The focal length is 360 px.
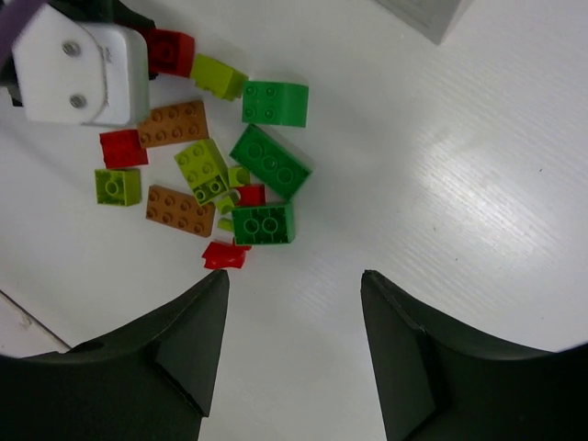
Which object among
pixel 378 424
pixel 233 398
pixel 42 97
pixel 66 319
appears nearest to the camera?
pixel 42 97

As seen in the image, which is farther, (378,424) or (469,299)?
(378,424)

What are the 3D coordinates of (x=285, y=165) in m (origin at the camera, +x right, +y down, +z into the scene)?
(-0.012, -0.048, 0.292)

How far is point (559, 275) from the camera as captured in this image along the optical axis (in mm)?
268

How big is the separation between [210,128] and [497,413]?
297mm

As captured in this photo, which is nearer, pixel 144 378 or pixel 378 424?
pixel 144 378

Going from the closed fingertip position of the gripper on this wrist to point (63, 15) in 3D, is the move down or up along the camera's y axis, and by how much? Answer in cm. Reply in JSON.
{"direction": "up", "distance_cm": 10.1}

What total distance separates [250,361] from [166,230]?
0.150 m

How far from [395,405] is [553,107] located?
0.247m

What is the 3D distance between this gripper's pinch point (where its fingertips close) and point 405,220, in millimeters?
165

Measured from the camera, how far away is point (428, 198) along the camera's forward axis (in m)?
0.279

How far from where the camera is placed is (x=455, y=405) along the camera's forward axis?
63 millimetres

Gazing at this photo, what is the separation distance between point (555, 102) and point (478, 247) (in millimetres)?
113

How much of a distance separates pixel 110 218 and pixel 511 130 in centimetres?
35.6

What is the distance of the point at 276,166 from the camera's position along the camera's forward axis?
0.952 feet

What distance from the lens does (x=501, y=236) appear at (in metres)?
0.272

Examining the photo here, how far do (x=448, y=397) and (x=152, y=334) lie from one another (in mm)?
63

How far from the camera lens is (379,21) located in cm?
26.1

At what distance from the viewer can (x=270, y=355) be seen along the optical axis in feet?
1.127

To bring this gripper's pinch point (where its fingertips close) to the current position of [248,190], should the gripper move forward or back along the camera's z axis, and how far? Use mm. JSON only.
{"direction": "forward", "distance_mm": 149}

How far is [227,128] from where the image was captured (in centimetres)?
30.5

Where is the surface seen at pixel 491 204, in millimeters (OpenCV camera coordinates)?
(143, -15, 269)

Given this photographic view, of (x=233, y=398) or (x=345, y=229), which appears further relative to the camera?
(x=233, y=398)

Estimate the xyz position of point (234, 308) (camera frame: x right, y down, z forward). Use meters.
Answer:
(-0.062, 0.079, 0.341)

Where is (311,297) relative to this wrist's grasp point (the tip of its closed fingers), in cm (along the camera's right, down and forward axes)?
(1.3, 4.2, 17.1)

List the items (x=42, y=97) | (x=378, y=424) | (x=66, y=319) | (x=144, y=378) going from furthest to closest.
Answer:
(x=66, y=319)
(x=378, y=424)
(x=42, y=97)
(x=144, y=378)

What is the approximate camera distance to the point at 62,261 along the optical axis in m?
0.380
